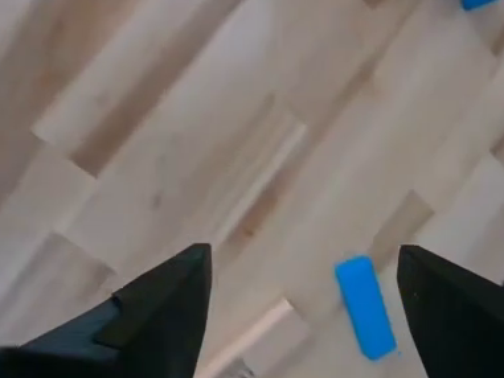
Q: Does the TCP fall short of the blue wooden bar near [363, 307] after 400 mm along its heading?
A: No
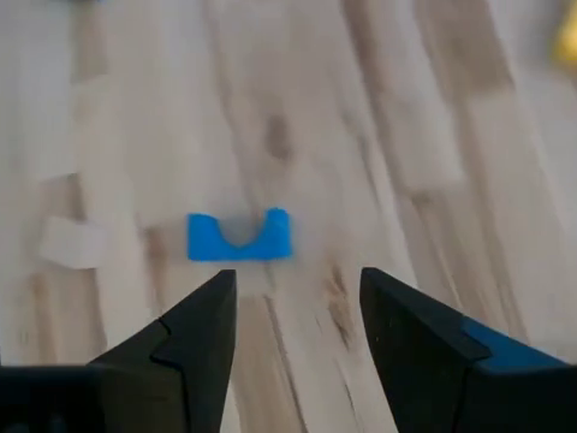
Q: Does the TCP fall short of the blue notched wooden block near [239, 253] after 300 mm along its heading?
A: No
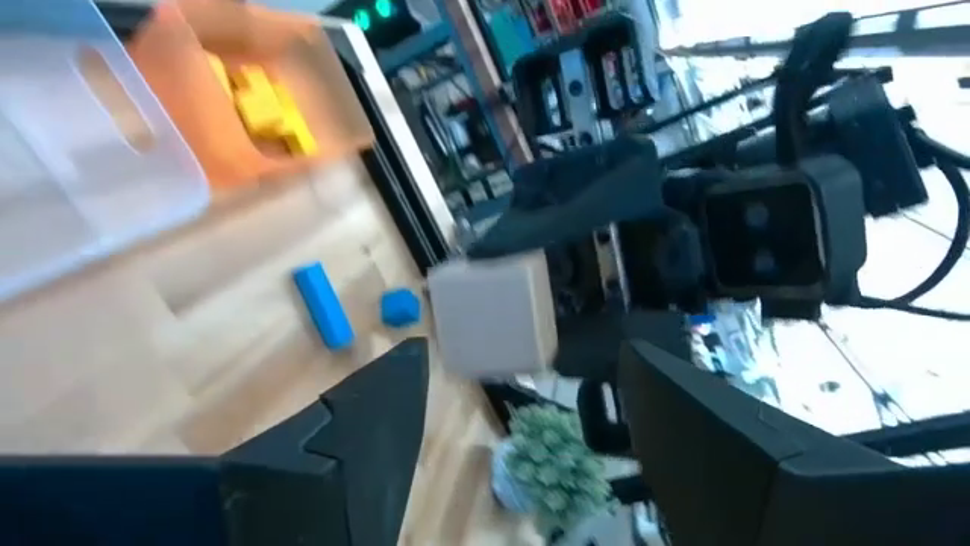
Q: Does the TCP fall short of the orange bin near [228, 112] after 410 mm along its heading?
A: No
